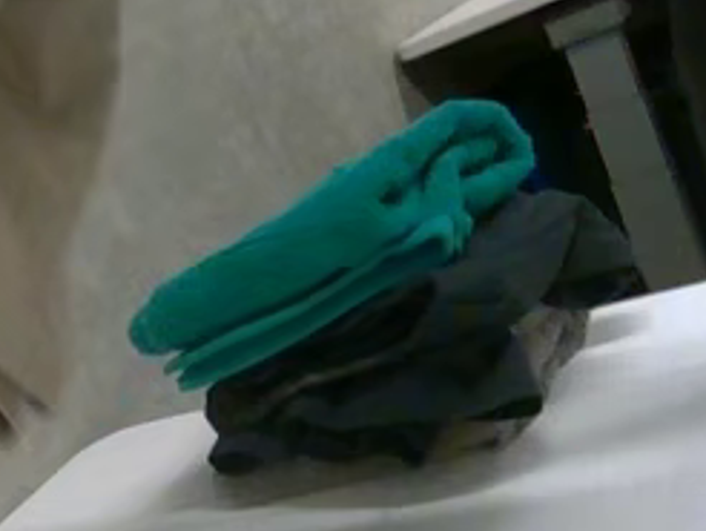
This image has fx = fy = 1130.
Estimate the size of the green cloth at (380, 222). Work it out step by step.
True size ≈ 24.5 cm
Opposite edges: (172, 356), (523, 132)
Apparent size = √((523 − 172)² + (356 − 132)²) = 416 px
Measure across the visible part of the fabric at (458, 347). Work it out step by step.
True size ≈ 24.1 cm
Opposite edges: (280, 461), (624, 242)
Apparent size = √((624 − 280)² + (461 − 242)²) = 408 px
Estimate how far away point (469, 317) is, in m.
0.583
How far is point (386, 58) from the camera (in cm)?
173.8
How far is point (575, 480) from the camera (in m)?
0.551
